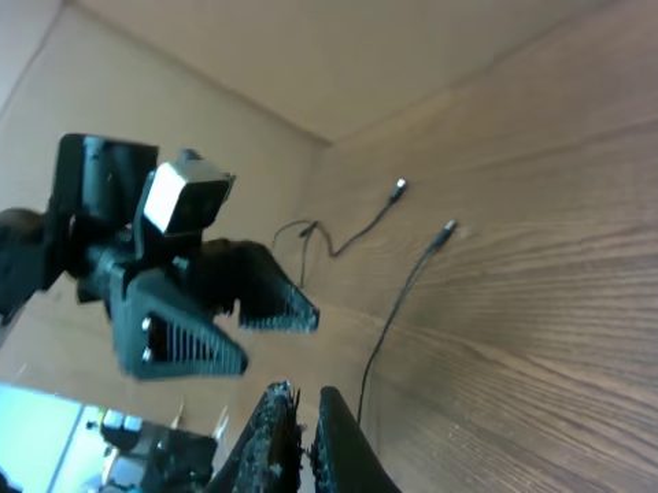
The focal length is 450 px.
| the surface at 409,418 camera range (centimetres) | 50 |
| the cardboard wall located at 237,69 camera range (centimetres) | 94 |
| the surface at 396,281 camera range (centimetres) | 62 |
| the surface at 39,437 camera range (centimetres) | 255 |
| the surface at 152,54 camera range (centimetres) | 100 |
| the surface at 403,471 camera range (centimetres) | 47 |
